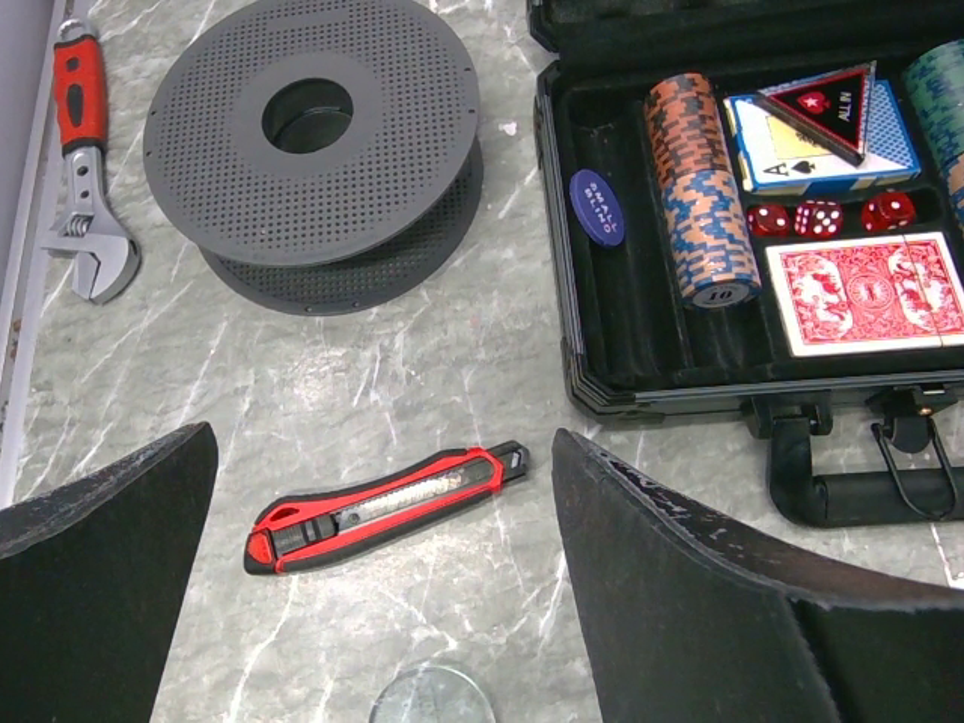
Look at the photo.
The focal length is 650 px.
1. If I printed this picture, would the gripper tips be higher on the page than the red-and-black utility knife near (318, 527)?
yes
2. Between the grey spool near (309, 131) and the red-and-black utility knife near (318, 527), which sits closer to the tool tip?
the red-and-black utility knife
